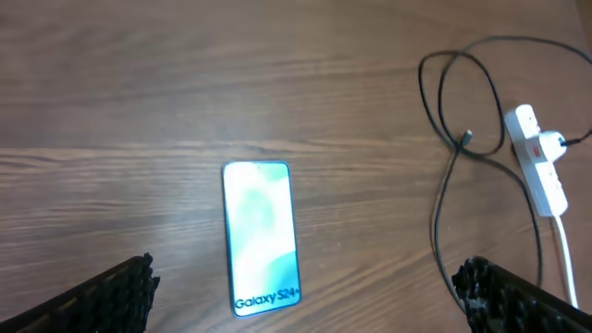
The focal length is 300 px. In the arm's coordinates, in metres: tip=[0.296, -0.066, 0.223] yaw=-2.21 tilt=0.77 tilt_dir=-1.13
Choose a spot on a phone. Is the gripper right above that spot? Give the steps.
Phone: pixel (265, 290)
Spot straight below the gripper: (198, 243)
Gap right in the image ~ 0.070 m
Gap up in the image ~ -0.049 m
Image right, in the arm's axes = (cos(yaw), sin(yaw)) = (cos(-2.21), sin(-2.21)) = (-0.597, -0.803)
Image up, in the arm's axes = (-sin(yaw), cos(yaw)) = (0.803, -0.597)
Move = gap right * image right + gap up * image up = 0.070 * (-0.597, -0.803) + (-0.049) * (0.803, -0.597) = (-0.081, -0.027) m
New position = tip + move = (0.296, -0.066) + (-0.081, -0.027) = (0.215, -0.093) m
Distance to move = sqrt((-0.081)**2 + (-0.027)**2) = 0.085 m
Lined up (within 0.02 m)? 0.085 >= 0.02, so no
